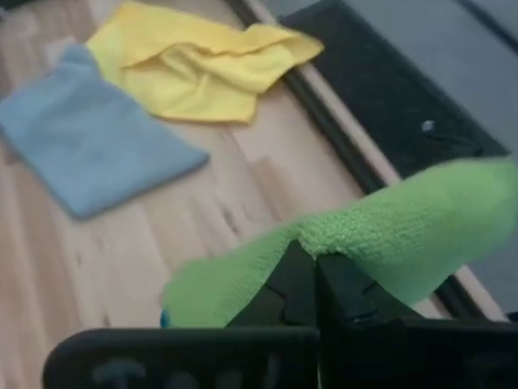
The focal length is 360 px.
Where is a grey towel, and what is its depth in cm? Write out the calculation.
Location: (100, 151)
Endpoints: (44, 181), (137, 103)
Span in the image = √((137 − 44)² + (181 − 103)²) = 121 px
True span ≈ 13.9 cm
Distance from the camera = focal length × true span ÷ span in the image = 360 × 13.9 ÷ 121 = 41.4 cm
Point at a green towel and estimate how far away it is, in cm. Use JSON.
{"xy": [432, 223], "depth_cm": 11.1}
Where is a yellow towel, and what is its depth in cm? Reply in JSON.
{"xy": [193, 66], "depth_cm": 47.0}
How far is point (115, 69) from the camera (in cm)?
48.5
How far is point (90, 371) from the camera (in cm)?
3.6
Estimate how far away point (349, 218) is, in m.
0.11
